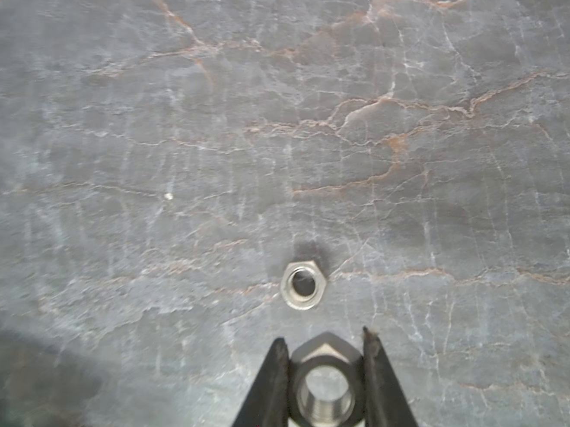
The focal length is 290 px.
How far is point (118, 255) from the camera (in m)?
0.18
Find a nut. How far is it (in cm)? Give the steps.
Position in the image: (333, 353)
Edges: (290, 385), (363, 384)
Apparent size = √((363 − 290)² + (385 − 384)²) = 73 px
Physical size ≈ 1.9 cm
Distance = focal length × physical size / apparent size = 290 × 1.9 / 73 = 7.5 cm
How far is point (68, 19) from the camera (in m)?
0.20
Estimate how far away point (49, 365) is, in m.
0.17
